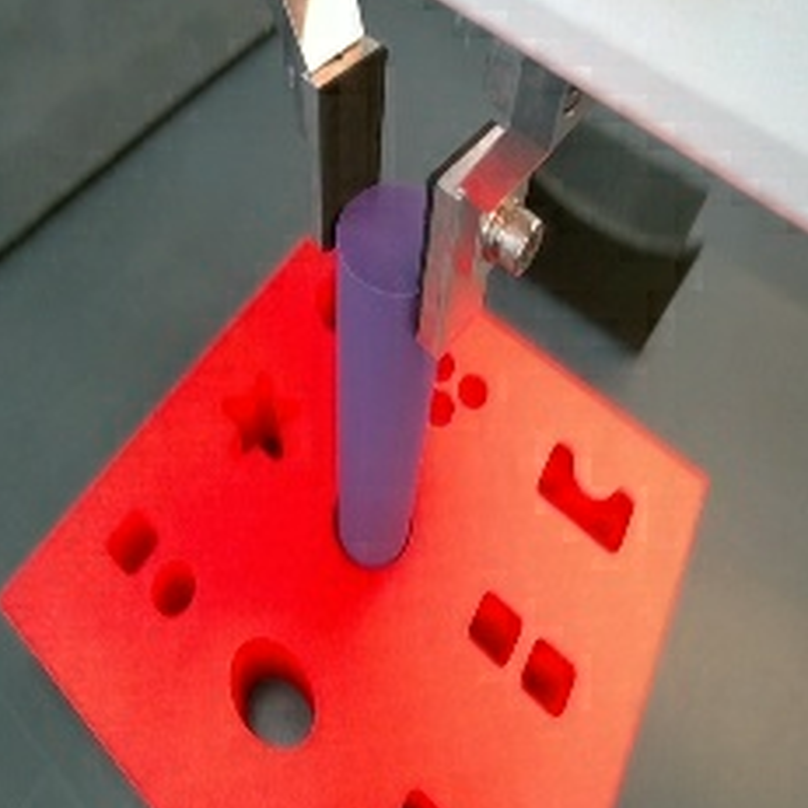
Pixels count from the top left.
How wide should I open the fingers to get around the purple rod at (383, 376) (cm)? No need to be exact. Reply in plain English. -> Maybe 3 centimeters.
For this image, determine the depth of the red block at (501, 669). (Unit: cm) No need to be exact. Reply in plain English. -> 22 centimeters or so.
Compute the real length of the purple rod at (383, 376). (Unit: cm) No need to be exact. Reply in plain English. -> Somewhere around 12 centimeters.
